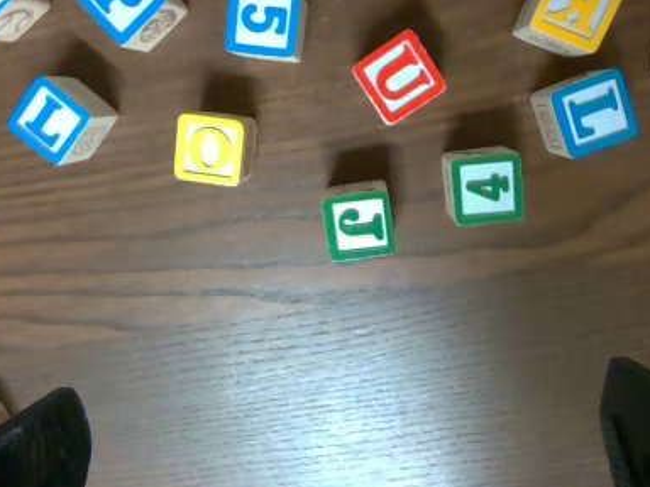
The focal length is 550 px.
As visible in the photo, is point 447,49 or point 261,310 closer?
point 447,49

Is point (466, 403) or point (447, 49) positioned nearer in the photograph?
point (447, 49)

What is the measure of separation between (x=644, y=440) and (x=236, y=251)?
0.226 metres

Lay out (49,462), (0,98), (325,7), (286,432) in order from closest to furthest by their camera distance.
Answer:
(49,462), (325,7), (0,98), (286,432)

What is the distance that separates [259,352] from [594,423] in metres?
0.185

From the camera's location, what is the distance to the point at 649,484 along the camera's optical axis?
8.5 centimetres

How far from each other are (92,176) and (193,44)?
87mm

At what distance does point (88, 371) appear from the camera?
31.3 centimetres

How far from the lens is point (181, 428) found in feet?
1.041

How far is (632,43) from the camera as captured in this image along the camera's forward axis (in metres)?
0.248

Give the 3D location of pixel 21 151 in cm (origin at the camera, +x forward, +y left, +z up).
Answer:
(28.3, 15.8, 4.8)

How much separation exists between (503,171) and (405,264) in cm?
7.2

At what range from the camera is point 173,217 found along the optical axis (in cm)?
28.6

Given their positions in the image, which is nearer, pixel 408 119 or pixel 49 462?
pixel 49 462

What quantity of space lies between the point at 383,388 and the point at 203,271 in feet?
0.378

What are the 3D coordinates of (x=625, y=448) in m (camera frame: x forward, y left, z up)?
(0.091, -0.049, -0.034)

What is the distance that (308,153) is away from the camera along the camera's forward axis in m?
0.272

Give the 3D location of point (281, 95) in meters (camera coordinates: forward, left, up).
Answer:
(0.266, 0.021, 0.073)

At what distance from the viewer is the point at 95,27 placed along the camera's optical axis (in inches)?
10.39

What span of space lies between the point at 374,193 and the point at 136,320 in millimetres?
152

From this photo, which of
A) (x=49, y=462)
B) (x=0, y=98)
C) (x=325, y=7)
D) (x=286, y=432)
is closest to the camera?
(x=49, y=462)

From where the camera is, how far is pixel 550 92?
0.233m

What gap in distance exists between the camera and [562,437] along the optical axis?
0.302 m
